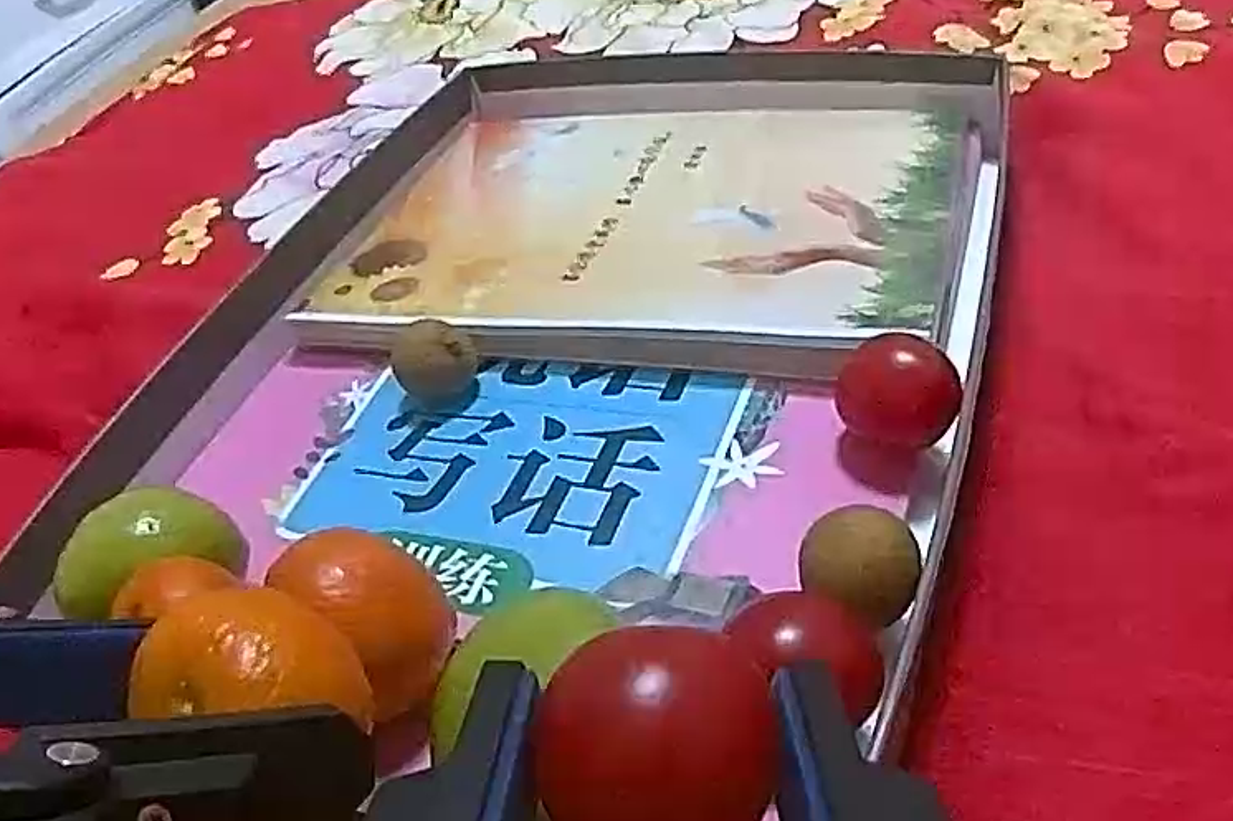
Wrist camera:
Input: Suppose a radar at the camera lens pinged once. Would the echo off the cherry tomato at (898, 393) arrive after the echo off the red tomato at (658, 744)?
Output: Yes
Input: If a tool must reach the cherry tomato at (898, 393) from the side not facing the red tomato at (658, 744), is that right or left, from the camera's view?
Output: Right
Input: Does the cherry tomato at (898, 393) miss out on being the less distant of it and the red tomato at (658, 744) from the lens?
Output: Yes
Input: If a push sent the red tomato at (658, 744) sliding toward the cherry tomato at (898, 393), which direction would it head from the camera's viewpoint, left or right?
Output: Right
